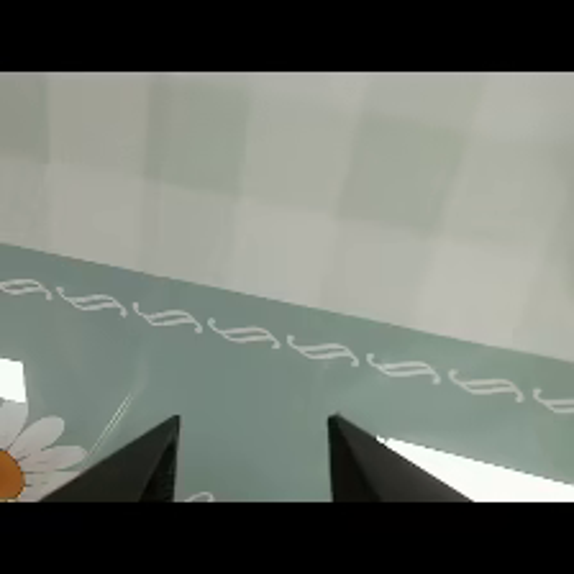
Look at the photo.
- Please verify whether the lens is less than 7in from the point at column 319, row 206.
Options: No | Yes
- No
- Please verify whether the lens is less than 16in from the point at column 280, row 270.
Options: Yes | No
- Yes
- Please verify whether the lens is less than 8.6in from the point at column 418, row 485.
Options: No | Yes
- Yes
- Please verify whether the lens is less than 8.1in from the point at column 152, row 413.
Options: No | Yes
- No
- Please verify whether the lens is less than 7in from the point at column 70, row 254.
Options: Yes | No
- No
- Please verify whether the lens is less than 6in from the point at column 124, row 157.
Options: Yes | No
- No
